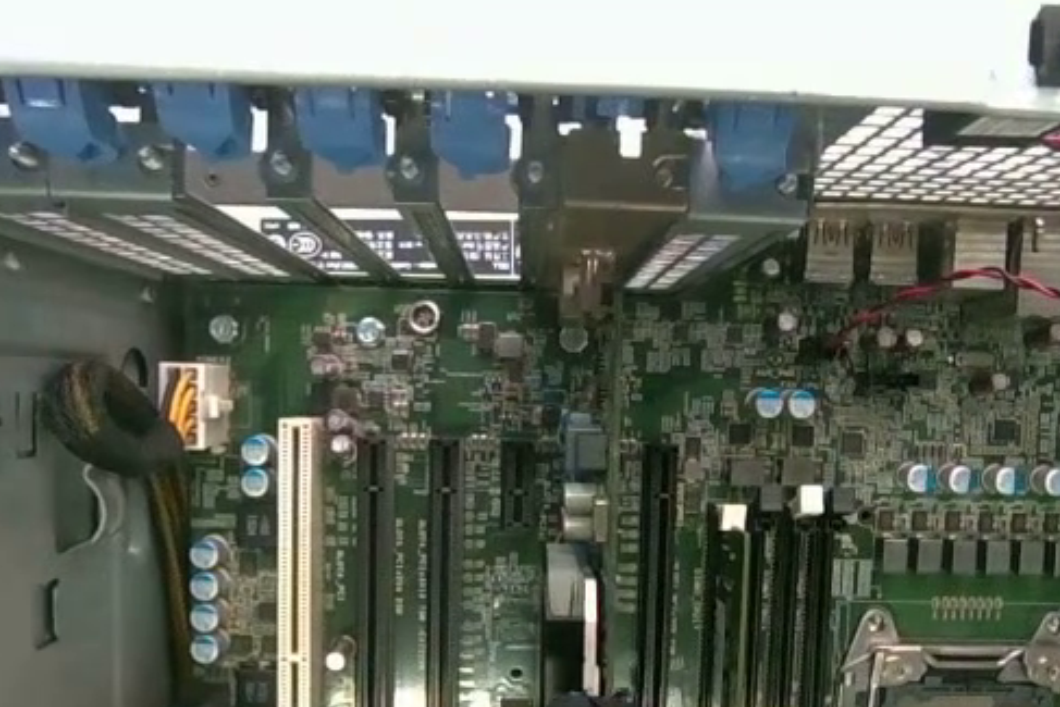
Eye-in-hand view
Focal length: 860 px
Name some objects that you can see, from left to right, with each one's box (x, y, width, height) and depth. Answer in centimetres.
- blue plastic clip: [4, 78, 120, 85]; 12.3 cm
- black cable bundle: [44, 359, 145, 331]; 18.4 cm
- blue plastic clip: [152, 83, 100, 78]; 12.4 cm
- blue capacitor: [189, 631, 40, 35]; 24.2 cm
- blue plastic clip: [294, 87, 91, 85]; 12.4 cm
- blue plastic clip: [431, 91, 78, 87]; 12.5 cm
- black memory slot: [498, 439, 40, 90]; 24.7 cm
- blue plastic clip: [572, 96, 72, 28]; 13.3 cm
- blue plastic clip: [707, 102, 87, 89]; 12.6 cm
- blue capacitor: [786, 389, 32, 31]; 24.3 cm

